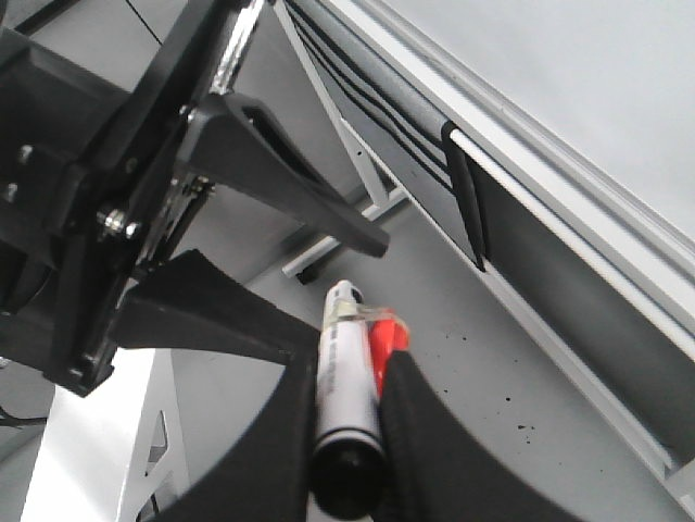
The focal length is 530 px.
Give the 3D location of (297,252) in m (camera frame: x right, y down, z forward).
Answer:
(-0.140, 0.008, 1.351)

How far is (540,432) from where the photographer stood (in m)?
1.005

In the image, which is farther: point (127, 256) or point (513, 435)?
point (513, 435)

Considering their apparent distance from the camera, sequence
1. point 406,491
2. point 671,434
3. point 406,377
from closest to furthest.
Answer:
point 406,491, point 406,377, point 671,434

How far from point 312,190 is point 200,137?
37mm

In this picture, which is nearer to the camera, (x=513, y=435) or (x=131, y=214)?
(x=131, y=214)

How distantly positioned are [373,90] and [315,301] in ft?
2.602

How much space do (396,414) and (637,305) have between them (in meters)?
0.319

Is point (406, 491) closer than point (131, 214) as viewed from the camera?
Yes

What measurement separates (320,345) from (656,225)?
210mm

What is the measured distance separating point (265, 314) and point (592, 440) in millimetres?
958

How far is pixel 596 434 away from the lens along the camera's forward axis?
969 millimetres

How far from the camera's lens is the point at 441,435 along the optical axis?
8.0 cm

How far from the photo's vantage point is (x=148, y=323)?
18.3 centimetres

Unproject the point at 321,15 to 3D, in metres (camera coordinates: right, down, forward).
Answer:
(-0.035, -0.274, 0.629)

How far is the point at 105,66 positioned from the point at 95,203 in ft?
2.485

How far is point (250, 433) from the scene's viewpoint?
0.269 ft

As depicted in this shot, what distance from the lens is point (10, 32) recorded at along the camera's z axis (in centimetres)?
17.2

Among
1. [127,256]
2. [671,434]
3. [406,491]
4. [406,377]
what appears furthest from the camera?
[671,434]

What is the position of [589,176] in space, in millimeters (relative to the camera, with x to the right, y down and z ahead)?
(131, -40, 295)

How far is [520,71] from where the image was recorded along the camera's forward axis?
0.297 m

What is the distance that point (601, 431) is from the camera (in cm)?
97.0

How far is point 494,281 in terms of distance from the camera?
70.1 cm
